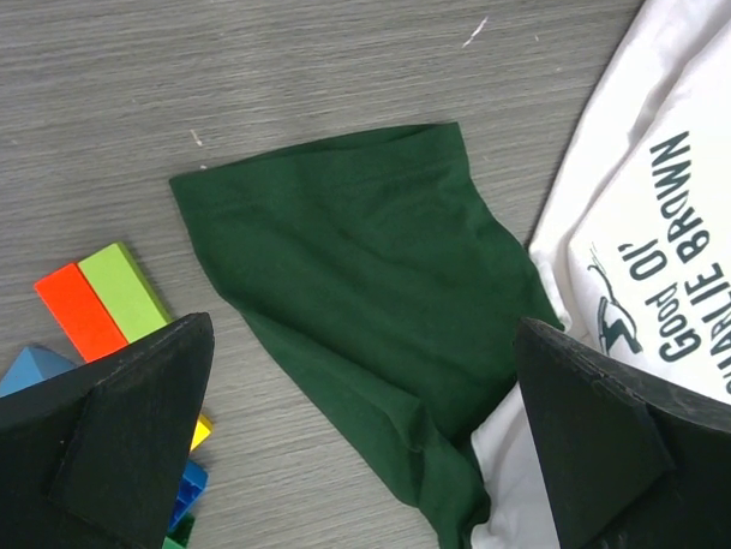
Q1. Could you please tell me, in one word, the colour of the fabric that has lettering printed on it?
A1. White

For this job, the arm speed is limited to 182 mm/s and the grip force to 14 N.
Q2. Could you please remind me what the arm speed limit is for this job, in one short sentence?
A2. The arm speed limit is 182 mm/s.

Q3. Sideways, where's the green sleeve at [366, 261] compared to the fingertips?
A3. right: 0.001m

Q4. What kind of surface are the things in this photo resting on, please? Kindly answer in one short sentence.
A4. They are resting on a grey surface with a wood-grain look.

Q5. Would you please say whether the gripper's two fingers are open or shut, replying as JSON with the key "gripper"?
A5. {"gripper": "open"}

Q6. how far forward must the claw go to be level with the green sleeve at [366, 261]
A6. about 0.127m

